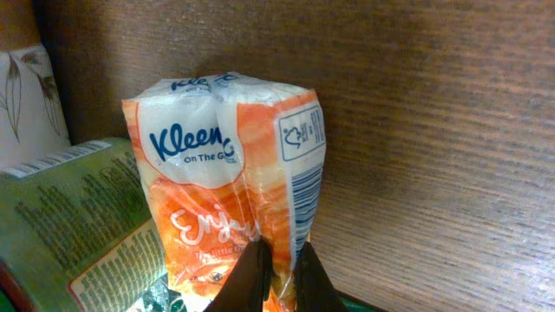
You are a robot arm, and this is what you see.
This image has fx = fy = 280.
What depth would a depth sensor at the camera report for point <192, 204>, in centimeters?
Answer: 8.5
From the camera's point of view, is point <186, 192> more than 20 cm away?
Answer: nope
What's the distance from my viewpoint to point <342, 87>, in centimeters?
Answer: 7.6
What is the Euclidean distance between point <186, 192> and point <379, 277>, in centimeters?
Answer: 6.9
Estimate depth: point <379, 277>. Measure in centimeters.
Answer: 9.4
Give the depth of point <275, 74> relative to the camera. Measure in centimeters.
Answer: 8.3
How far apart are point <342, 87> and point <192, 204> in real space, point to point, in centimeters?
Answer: 5.6
